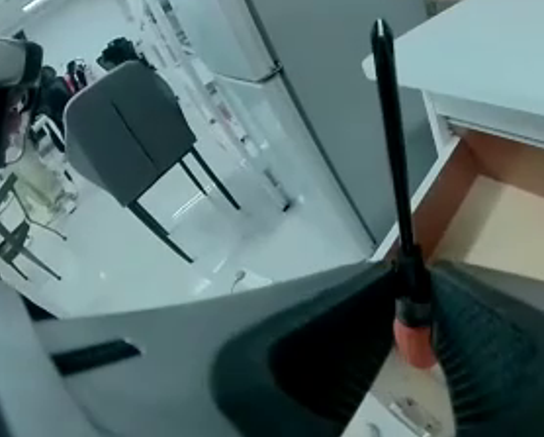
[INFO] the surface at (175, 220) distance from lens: 1.898 m
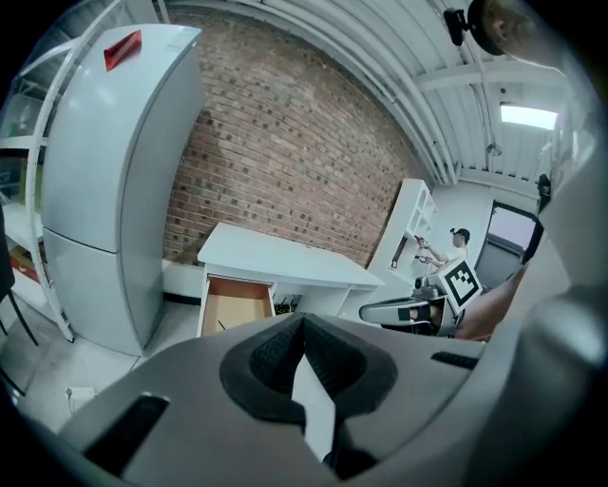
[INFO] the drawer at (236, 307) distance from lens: 0.619 m
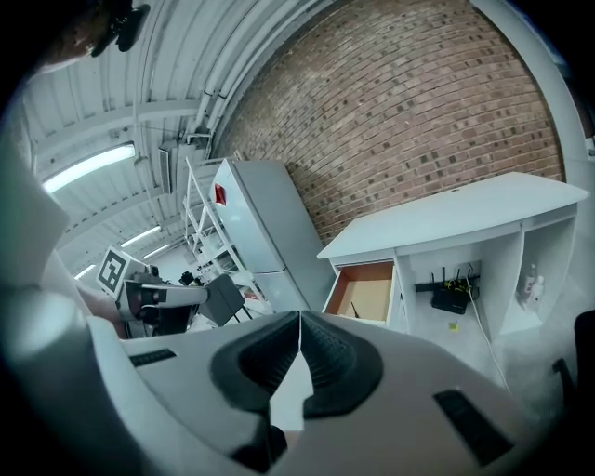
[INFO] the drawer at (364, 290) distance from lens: 0.664 m
